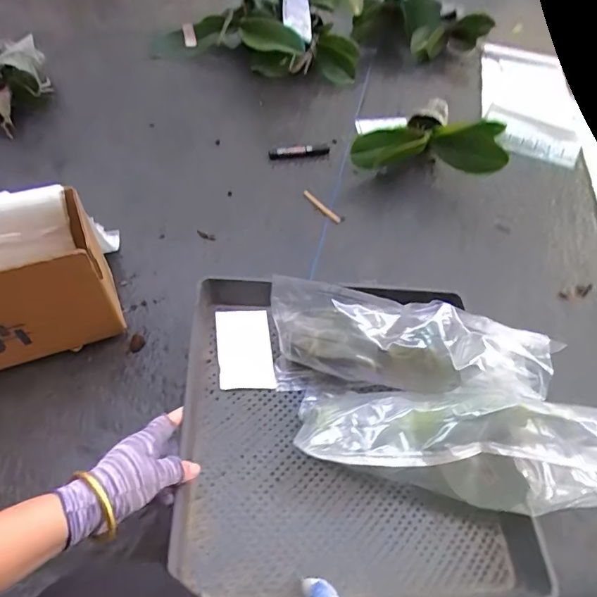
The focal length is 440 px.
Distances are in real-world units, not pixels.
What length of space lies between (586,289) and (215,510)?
2.309 feet

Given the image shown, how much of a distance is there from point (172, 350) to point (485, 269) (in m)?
0.551

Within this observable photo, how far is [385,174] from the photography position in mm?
882

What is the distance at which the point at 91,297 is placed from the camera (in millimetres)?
585

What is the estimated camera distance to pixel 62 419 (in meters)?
0.618

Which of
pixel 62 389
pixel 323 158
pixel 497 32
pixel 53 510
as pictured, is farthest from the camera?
pixel 497 32

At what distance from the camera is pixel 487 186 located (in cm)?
86.4

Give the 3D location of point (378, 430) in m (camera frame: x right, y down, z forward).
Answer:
(0.091, 0.151, 0.508)

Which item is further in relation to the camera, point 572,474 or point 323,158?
point 323,158

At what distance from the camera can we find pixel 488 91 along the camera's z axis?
1.054 metres

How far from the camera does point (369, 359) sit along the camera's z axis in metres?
0.574

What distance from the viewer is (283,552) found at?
48.8cm

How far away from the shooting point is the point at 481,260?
797 millimetres

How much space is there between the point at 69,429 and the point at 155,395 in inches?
4.79

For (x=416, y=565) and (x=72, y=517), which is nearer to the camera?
(x=72, y=517)

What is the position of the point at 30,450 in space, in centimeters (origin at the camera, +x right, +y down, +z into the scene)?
(-35.5, 20.2, 58.8)

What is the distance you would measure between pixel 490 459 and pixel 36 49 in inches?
41.25

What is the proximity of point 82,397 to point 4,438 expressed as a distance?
103mm

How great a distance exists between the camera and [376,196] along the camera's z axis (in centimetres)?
86.4

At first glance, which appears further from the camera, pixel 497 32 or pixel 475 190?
pixel 497 32

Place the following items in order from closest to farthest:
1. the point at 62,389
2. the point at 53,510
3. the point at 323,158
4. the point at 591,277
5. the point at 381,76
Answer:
the point at 53,510, the point at 62,389, the point at 591,277, the point at 323,158, the point at 381,76

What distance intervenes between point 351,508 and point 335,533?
0.035 meters

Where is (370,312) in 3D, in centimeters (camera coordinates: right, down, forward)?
(9.6, 1.8, 58.8)
